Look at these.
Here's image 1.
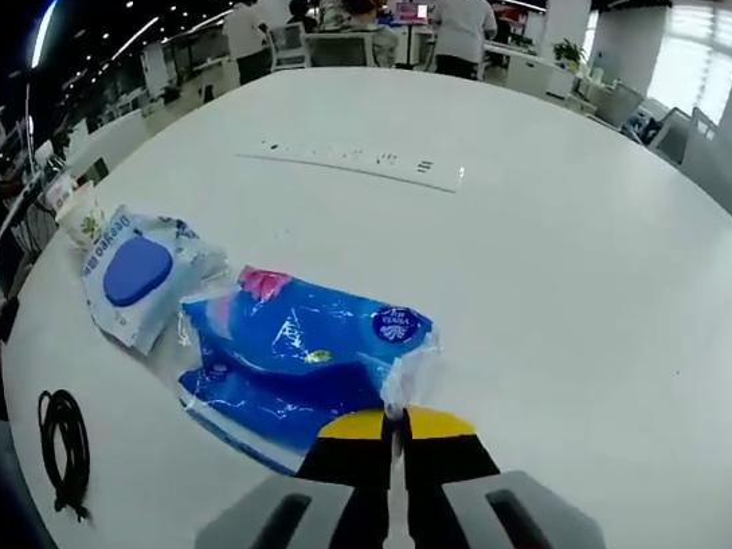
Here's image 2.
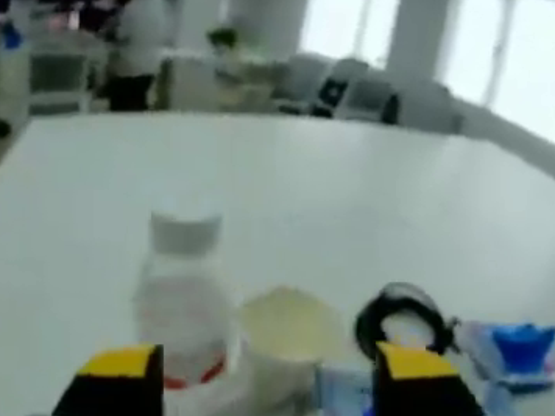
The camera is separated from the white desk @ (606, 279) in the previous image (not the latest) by 17.6 centimetres.
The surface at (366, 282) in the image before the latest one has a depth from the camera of 18.8 centimetres.
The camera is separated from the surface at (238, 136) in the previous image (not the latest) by 38.7 centimetres.
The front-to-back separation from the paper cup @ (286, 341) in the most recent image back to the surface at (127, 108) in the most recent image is 212.3 centimetres.
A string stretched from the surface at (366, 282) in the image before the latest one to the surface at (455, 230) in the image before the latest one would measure 8.7 centimetres.
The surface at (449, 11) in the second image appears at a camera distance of 228.5 centimetres.
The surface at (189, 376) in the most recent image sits 16.7 centimetres from the camera.
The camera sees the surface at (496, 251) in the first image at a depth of 20.0 centimetres.
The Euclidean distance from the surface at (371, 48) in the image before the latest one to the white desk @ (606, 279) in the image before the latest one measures 161.4 centimetres.
